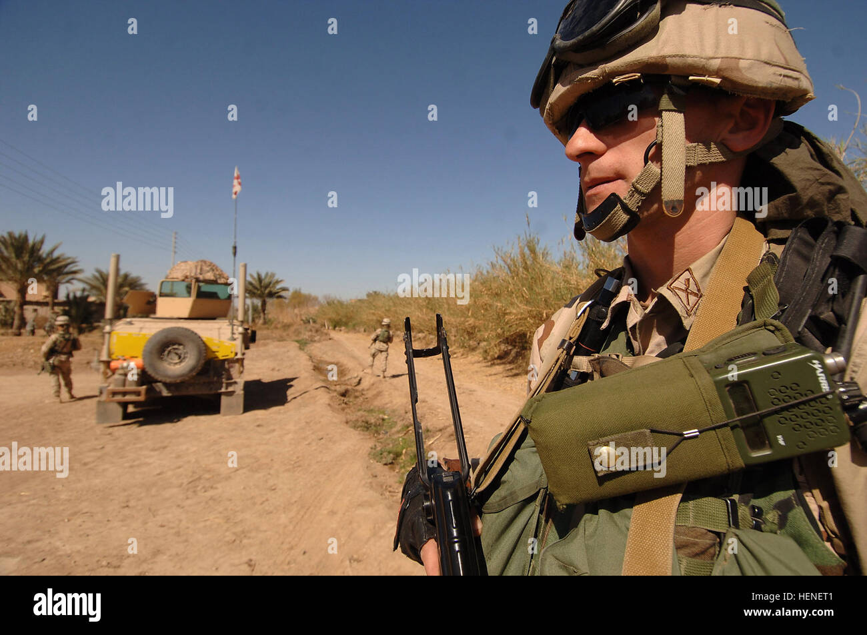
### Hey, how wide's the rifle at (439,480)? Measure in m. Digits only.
0.072

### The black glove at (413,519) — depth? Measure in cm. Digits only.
86.5

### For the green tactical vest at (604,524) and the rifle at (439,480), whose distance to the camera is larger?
rifle

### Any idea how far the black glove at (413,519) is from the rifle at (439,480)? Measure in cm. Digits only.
10.2

